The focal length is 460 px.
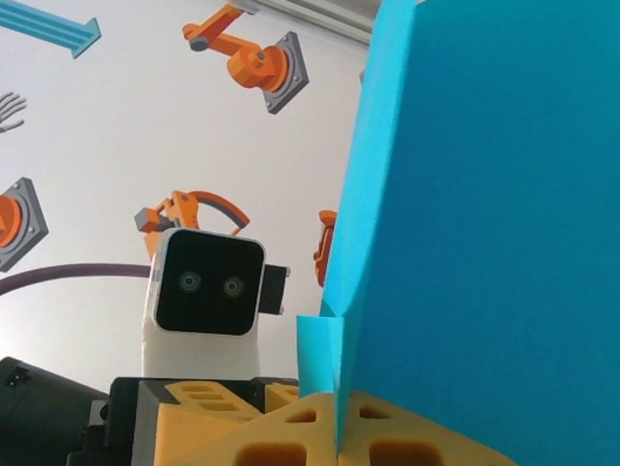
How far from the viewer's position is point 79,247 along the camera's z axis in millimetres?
625

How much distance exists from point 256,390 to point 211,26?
0.62 meters

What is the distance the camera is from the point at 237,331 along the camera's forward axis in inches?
7.87

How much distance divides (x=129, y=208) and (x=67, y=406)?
454 mm

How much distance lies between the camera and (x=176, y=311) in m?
0.19

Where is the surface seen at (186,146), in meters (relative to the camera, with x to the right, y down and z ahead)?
(-0.172, -0.121, 0.660)

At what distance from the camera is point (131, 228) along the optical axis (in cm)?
64.0

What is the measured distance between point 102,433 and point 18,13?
25.15 inches

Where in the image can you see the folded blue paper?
[522,201]

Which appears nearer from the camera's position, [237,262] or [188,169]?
[237,262]

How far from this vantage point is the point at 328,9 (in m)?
0.69

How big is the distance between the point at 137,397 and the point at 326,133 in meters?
0.59

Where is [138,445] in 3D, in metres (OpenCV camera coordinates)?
(-0.051, 0.063, 0.138)

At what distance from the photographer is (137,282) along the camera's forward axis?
63.9cm

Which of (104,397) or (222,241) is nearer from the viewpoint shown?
(222,241)

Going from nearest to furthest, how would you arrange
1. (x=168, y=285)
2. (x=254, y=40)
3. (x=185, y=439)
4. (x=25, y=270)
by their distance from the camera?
(x=185, y=439), (x=168, y=285), (x=25, y=270), (x=254, y=40)

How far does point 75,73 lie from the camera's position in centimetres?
62.6

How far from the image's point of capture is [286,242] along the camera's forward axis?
693 millimetres
